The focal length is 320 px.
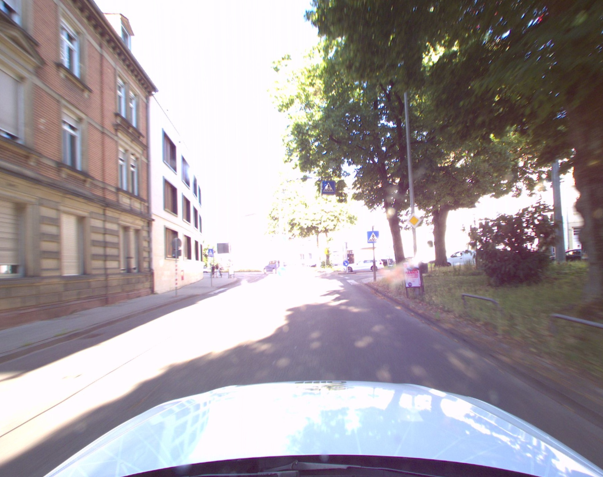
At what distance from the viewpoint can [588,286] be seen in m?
5.33

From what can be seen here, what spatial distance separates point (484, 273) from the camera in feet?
33.8

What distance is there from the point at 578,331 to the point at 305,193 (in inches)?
1735

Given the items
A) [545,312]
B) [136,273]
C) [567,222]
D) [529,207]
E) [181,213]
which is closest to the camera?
[545,312]

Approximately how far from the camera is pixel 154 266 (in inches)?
724

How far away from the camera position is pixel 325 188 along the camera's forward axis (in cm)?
1885

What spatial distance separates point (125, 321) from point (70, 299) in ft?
9.73

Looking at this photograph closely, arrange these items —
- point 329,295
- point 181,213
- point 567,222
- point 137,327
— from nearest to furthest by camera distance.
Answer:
point 137,327 → point 329,295 → point 181,213 → point 567,222

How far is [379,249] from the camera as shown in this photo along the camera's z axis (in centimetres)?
5861

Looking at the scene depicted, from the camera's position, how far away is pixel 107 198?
14.1 metres

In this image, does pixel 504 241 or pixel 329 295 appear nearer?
pixel 504 241

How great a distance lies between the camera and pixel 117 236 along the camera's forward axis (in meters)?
14.8

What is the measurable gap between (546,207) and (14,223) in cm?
1592

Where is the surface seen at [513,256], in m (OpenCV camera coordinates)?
(6.53, 0.56, 9.62)

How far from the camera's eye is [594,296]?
202 inches

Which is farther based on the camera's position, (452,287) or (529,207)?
(452,287)

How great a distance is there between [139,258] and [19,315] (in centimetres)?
790

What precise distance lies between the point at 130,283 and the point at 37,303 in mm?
5582

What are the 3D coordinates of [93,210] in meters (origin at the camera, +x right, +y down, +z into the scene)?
(-8.16, -1.04, 13.30)

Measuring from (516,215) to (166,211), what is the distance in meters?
18.9

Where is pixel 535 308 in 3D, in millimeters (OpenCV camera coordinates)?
(4751, 1402, 6264)

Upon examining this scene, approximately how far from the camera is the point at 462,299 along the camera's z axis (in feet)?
25.5
